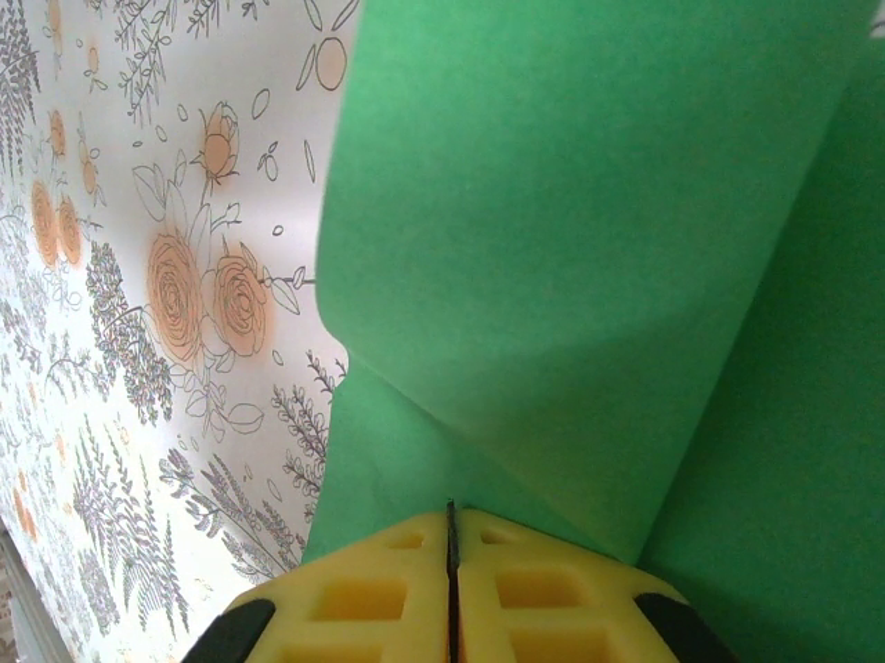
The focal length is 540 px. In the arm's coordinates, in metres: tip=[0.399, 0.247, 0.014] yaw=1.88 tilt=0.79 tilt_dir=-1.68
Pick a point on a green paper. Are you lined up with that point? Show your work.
Green paper: at (567, 178)
Spot straight below the gripper: (461, 531)
Error right in the image ≈ 0.024 m
Error up in the image ≈ 0.058 m
Image right, in the arm's axes = (cos(yaw), sin(yaw)) = (cos(1.88), sin(1.88)) = (-0.304, 0.953)
Image up, in the arm's axes = (-sin(yaw), cos(yaw)) = (-0.953, -0.304)
Move = error right × image right + error up × image up = 0.024 × (-0.304, 0.953) + 0.058 × (-0.953, -0.304) = (-0.063, 0.005) m
New position = tip + move = (0.399, 0.247) + (-0.063, 0.005) = (0.336, 0.252) m
Distance to move = √((-0.063)² + 0.005²) = 0.063 m
Lined up (within 0.02 m)? 0.063 ≥ 0.02, so no
